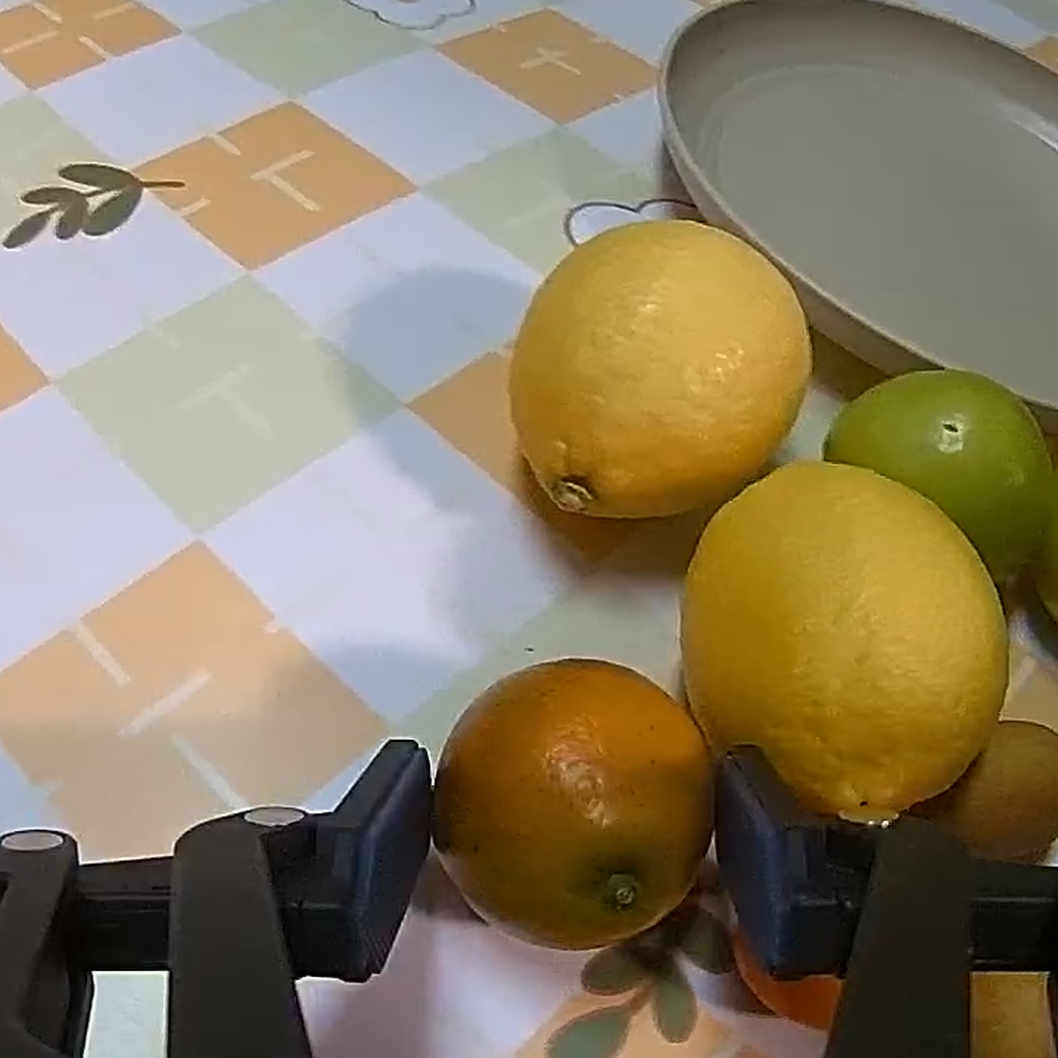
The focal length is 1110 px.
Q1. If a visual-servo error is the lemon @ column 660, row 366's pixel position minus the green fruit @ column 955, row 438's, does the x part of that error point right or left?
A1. left

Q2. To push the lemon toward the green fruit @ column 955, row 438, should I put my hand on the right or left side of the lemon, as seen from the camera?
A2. left

